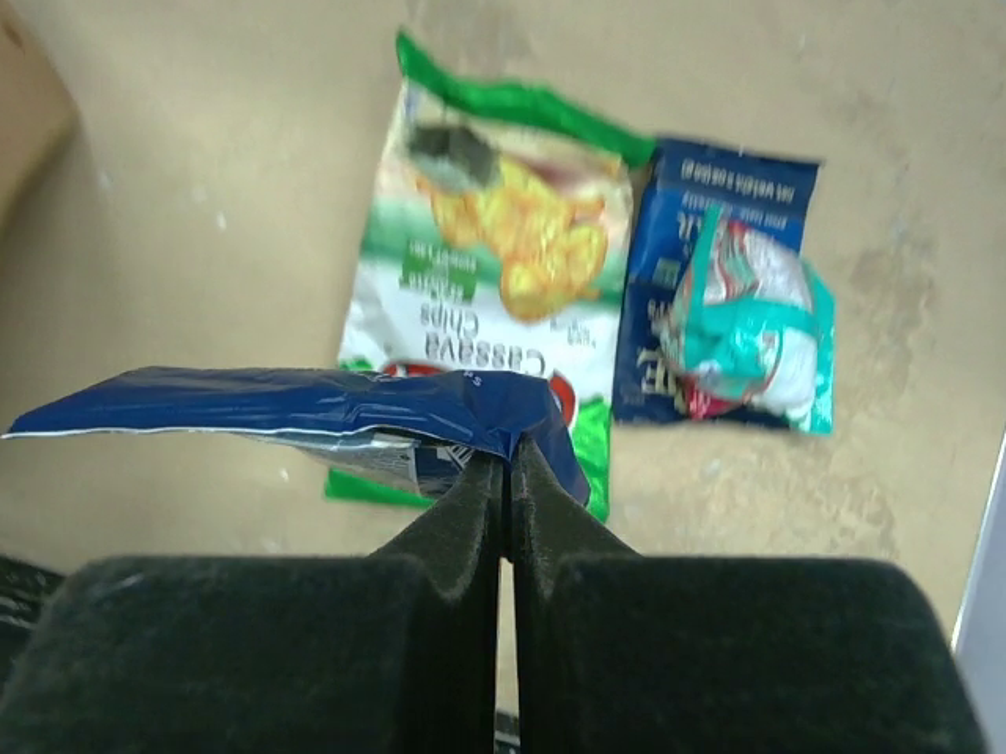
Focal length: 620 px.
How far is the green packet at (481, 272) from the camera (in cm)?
41.1
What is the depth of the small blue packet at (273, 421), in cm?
13.5
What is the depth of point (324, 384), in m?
0.131
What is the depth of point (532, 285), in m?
0.399
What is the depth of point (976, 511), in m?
0.505
